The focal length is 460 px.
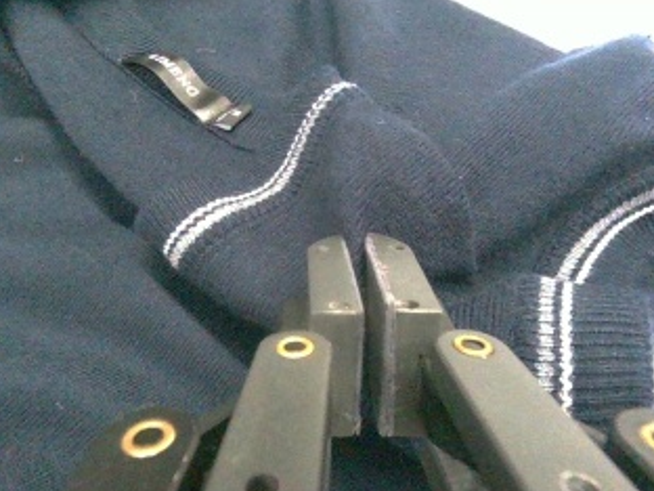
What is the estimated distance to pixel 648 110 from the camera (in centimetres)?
12.0

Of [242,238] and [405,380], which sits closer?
[405,380]

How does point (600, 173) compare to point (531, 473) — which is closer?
point (531, 473)

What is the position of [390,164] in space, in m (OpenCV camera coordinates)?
(0.017, -0.021, 0.122)

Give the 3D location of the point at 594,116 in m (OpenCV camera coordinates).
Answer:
(0.072, -0.035, 0.124)

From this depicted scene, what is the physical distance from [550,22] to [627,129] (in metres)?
0.17

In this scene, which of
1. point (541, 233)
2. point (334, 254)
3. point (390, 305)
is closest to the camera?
point (390, 305)

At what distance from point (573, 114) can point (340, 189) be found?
6.8cm

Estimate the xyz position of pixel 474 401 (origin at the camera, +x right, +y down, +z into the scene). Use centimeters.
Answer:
(1.9, 2.0, 5.8)

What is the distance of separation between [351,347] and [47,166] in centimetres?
17.8

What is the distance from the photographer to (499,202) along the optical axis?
0.399 ft

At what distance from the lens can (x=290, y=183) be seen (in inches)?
5.36

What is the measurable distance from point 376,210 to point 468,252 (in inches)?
1.02

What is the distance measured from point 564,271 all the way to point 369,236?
0.05 metres

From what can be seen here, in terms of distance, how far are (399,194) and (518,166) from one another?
0.115 ft

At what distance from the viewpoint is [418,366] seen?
77 mm

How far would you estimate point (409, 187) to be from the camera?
119 millimetres

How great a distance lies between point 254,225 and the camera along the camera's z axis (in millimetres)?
126

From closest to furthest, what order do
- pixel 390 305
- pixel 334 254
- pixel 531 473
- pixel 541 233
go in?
pixel 531 473
pixel 390 305
pixel 334 254
pixel 541 233

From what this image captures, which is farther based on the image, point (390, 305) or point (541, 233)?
point (541, 233)

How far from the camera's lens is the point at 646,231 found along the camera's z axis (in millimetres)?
113

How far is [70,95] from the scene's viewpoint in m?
0.19

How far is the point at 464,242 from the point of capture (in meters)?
0.12
